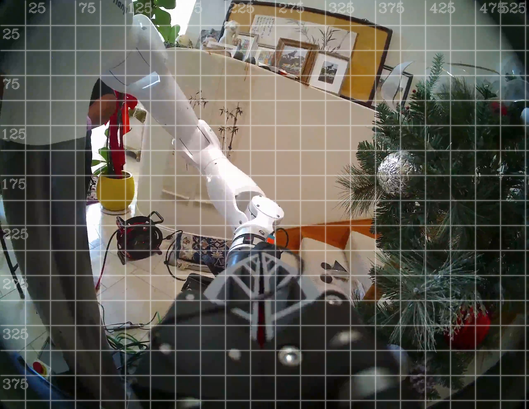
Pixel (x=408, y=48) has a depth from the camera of 50 in.
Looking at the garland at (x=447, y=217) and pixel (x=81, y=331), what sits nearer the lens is the garland at (x=447, y=217).
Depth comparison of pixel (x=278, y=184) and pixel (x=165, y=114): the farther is pixel (x=278, y=184).
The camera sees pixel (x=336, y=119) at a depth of 58 in.
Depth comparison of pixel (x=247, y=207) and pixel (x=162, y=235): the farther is pixel (x=162, y=235).
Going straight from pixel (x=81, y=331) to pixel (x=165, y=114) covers 18 in.
